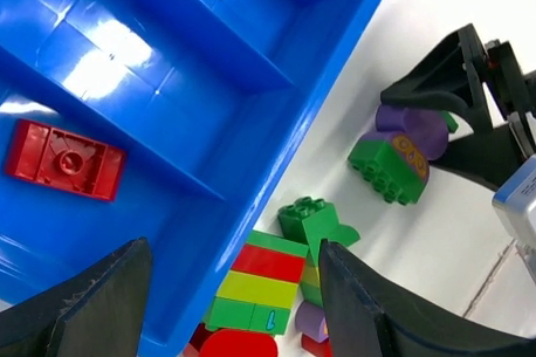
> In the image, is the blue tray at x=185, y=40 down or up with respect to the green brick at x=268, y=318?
up
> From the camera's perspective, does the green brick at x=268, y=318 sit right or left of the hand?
right
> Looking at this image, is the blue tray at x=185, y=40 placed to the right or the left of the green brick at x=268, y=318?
left
